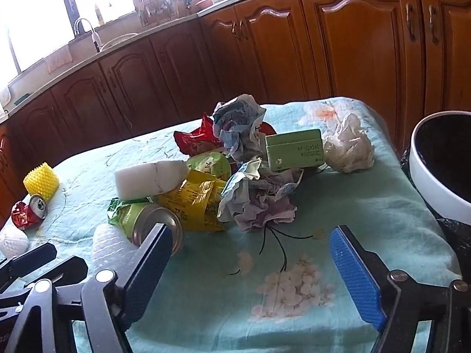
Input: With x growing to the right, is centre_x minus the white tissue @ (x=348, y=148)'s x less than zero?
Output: yes
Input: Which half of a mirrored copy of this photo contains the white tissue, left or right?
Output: left
